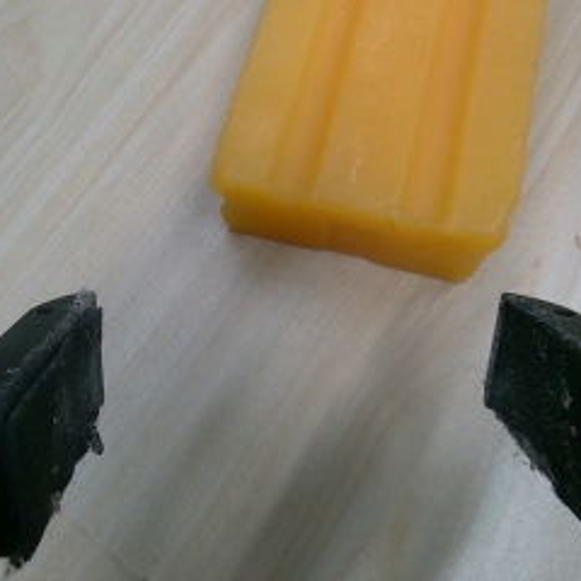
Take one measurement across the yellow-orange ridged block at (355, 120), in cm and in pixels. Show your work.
True span: about 6.9 cm
Edges: (232, 104), (525, 144)
Span in pixels = sqrt((525 - 232)^2 + (144 - 104)^2) = 296 px
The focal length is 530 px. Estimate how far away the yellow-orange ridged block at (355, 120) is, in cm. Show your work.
Distance = focal length * true span / span in pixels = 530 * 6.9 / 296 = 12.4 cm
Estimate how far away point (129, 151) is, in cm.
16.4
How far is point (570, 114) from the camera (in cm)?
15.5
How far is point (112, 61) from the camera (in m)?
0.176
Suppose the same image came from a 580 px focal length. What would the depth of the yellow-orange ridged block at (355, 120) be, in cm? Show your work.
Distance = focal length * true span / span in pixels = 580 * 6.9 / 296 = 13.5 cm
